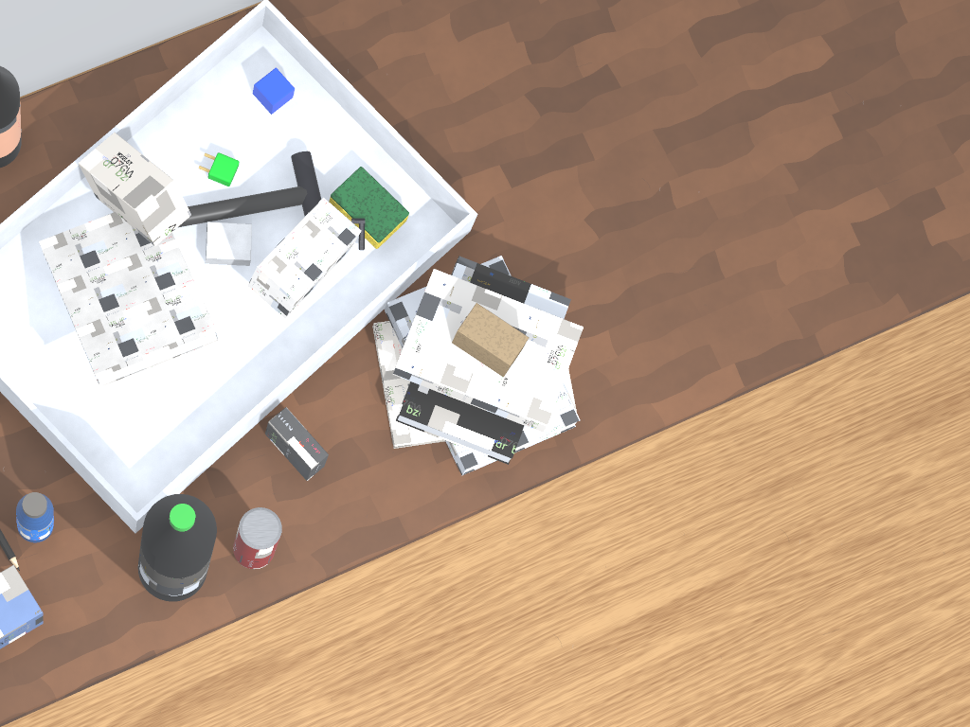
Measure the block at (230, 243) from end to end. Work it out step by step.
True size ≈ 5.6 cm
Edges: (207, 242), (250, 245)
Apparent size = √((250 - 207)² + (245 - 242)²) = 43 px
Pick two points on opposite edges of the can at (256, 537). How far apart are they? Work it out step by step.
True size ≈ 5.2 cm
Edges: (237, 531), (277, 544)
Apparent size = √((277 - 237)² + (544 - 531)²) = 42 px
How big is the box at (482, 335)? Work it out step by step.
True size ≈ 8.1 cm
Edges: (463, 322), (516, 357)
Apparent size = √((516 - 463)² + (357 - 322)²) = 64 px
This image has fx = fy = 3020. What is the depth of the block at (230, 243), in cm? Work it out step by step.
Distance from the camera = focal length × true size / apparent size = 3020 × 5.6 / 43 = 393.3 cm
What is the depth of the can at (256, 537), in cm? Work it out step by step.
Distance from the camera = focal length × true size / apparent size = 3020 × 5.2 / 42 = 373.9 cm
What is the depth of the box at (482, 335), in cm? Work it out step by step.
Distance from the camera = focal length × true size / apparent size = 3020 × 8.1 / 64 = 382.2 cm
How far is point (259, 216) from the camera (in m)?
3.954
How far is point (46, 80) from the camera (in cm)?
470.6
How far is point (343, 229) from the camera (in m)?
3.859
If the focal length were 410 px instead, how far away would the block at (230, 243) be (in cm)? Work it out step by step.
Distance from the camera = focal length × true size / apparent size = 410 × 5.6 / 43 = 53.4 cm
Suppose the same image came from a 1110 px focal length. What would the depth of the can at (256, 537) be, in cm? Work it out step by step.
Distance from the camera = focal length × true size / apparent size = 1110 × 5.2 / 42 = 137.4 cm
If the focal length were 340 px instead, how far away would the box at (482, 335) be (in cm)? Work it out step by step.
Distance from the camera = focal length × true size / apparent size = 340 × 8.1 / 64 = 43.0 cm
